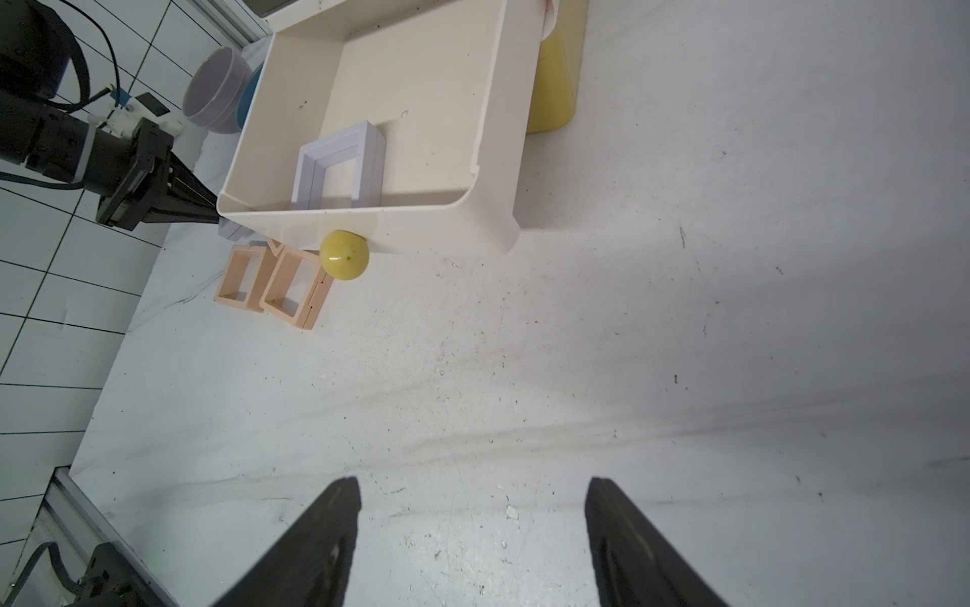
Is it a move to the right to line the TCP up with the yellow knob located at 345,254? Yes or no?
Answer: no
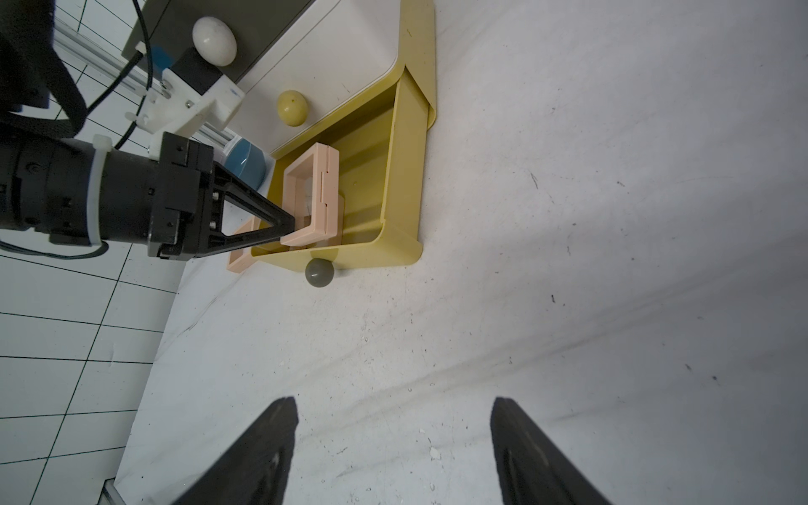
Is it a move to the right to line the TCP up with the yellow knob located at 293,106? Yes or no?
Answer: no
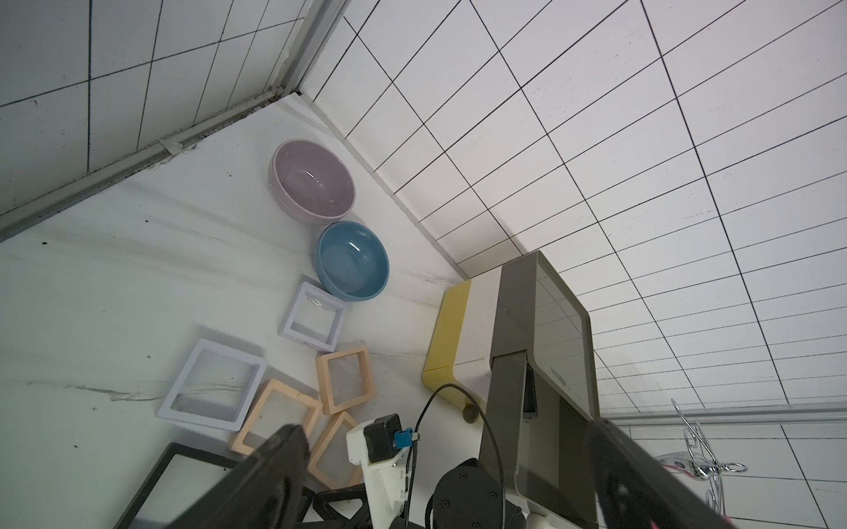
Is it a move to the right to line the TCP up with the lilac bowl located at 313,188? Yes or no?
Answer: no
